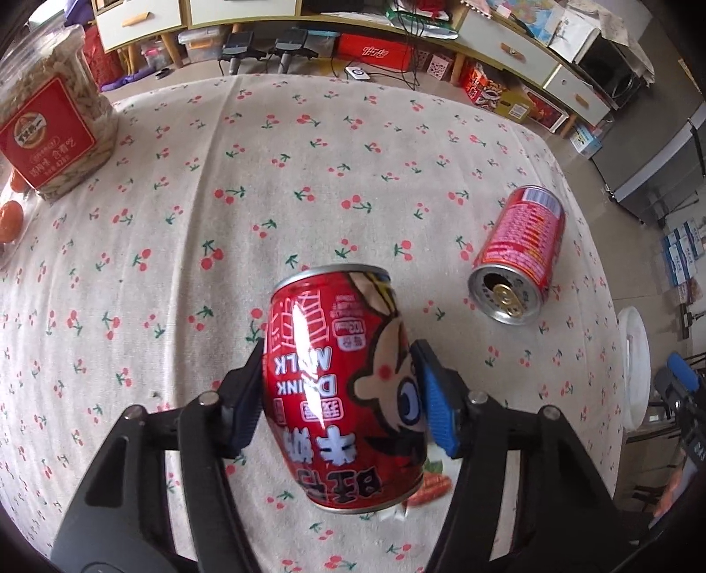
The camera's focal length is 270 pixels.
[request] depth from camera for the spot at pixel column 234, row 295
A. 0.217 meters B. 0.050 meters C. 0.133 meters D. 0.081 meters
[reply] C.
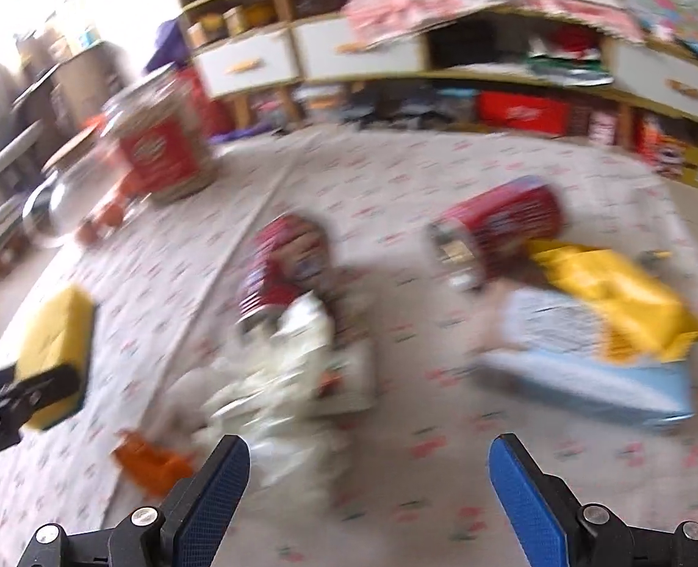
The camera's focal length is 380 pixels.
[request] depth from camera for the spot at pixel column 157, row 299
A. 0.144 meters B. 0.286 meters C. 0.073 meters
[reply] B.
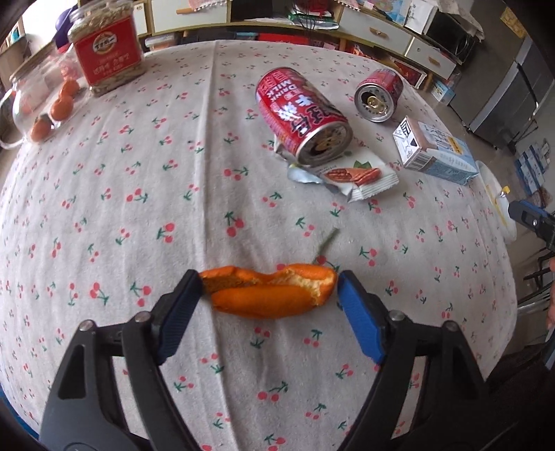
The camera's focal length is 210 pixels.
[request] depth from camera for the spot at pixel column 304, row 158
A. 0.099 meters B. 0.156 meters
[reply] B.
